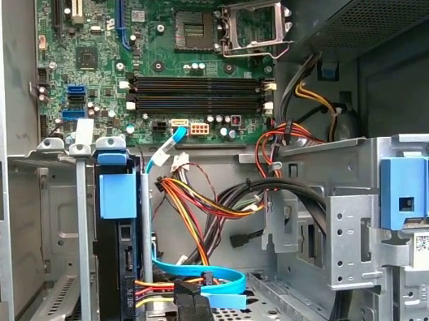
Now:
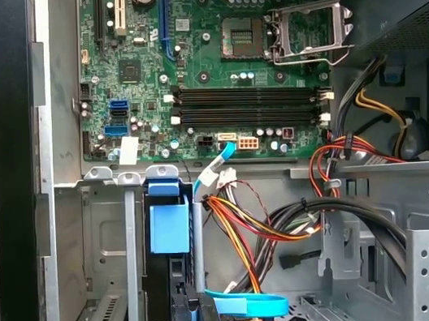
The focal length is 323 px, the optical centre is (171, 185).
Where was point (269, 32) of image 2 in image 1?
[219, 27]
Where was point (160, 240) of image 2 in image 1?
[109, 206]
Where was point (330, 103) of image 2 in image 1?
[273, 94]
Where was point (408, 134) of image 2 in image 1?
[340, 123]
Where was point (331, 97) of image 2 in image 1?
[274, 88]
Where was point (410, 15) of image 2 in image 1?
[334, 15]
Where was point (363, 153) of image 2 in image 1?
[304, 141]
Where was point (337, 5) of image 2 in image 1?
[278, 4]
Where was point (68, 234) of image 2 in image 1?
[25, 214]
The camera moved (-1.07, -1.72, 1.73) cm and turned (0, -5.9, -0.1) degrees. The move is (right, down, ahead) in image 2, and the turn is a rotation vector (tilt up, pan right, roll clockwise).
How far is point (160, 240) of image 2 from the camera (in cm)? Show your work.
In image 1: (109, 206)
Lens distortion: small
Without the rotation = (109, 206) rotated by (0, 5.9, 0.1) degrees = (143, 206)
Shift in y = 206 − 240 = -34 px
Pixels from centre = 206 − 185 = 21 px
Depth = (focal length × move down − pixels from centre × move ahead) ÷ shift = (323 × (-1.72) − 21 × 1.73) ÷ (-34) = (-555.56 − 36.33) ÷ (-34) = -591.89 ÷ (-34) = 17.4 cm
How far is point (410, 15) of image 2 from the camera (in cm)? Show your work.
In image 1: (334, 15)
Lens distortion: small
Without the rotation = (334, 15) rotated by (0, 5.9, 0.1) degrees = (379, 5)
Shift in x = 379 − 410 = -31 px
Pixels from centre = 379 − 171 = 208 px
Depth = (focal length × move right − pixels from centre × move ahead) ÷ shift = (323 × (-1.07) − 208 × 1.73) ÷ (-31) = (-345.61 − 359.84) ÷ (-31) = -705.45 ÷ (-31) = 22.8 cm
